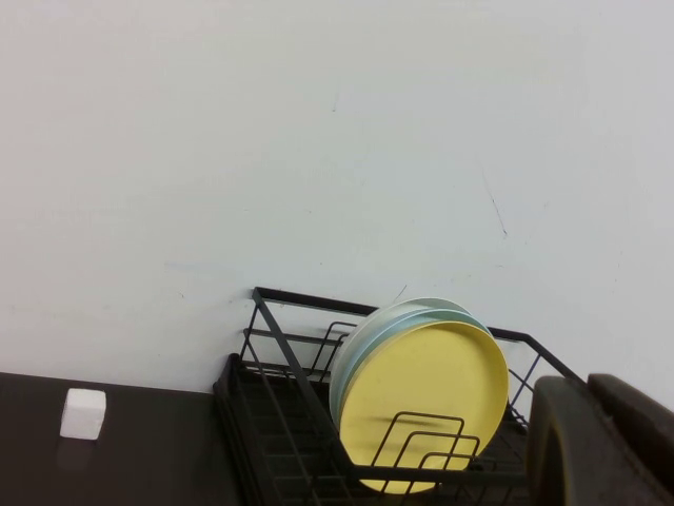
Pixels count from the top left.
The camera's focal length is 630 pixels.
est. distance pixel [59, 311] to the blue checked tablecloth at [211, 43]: No blue checked tablecloth in view.
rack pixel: [317, 300]
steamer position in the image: Not in view.
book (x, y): Not in the image.
